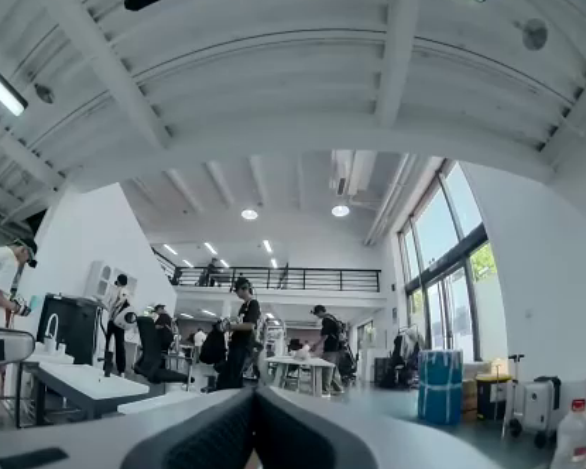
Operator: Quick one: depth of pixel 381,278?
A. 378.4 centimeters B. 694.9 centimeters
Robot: B
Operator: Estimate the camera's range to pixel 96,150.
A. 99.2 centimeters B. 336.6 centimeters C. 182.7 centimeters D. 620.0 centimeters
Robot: C
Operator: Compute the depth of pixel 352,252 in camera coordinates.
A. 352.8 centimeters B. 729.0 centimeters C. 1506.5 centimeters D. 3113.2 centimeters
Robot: B
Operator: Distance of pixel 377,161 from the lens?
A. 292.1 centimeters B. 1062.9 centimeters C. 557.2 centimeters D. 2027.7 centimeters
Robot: C
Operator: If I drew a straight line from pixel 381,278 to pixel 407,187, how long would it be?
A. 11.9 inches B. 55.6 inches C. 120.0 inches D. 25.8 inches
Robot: C
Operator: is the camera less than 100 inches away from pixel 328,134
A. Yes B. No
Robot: A
